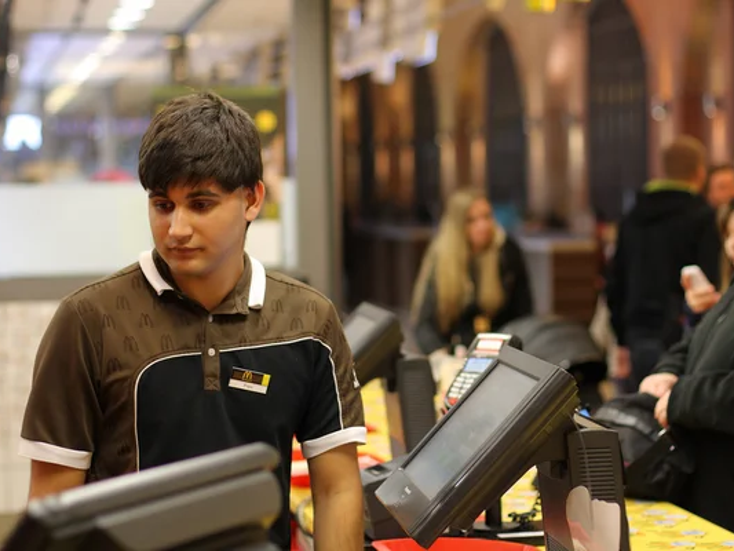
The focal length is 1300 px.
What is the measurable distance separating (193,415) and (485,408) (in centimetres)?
57

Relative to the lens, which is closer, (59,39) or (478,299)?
(478,299)

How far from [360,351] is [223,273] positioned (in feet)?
4.72

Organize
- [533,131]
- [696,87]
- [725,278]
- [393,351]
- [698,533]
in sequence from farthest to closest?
[533,131] > [696,87] > [725,278] > [393,351] > [698,533]

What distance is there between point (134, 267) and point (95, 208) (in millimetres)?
4369

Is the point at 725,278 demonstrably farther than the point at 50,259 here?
No

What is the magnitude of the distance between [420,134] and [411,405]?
55.0 feet

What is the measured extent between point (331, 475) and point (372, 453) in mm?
1535

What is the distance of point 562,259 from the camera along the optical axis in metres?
12.3

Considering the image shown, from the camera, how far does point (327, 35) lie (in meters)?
6.31

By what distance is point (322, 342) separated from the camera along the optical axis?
6.70 ft

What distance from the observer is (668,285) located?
6403 mm

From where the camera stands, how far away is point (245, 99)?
258 inches

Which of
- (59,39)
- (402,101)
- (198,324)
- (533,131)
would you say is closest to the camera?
(198,324)

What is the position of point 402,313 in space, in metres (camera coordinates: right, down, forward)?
(0.45, 0.48, 16.46)

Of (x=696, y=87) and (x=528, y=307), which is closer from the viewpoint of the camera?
(x=528, y=307)

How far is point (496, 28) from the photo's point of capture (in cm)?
1678

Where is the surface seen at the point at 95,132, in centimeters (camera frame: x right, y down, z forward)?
(-151, -79, 723)

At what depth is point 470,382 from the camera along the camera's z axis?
9.13 ft

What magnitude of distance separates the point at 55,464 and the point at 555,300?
10695 millimetres

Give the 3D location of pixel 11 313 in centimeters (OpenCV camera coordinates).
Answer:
(-166, 18, 608)

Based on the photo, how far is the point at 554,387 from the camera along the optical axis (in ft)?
6.93

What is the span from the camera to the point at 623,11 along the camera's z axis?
1363 cm
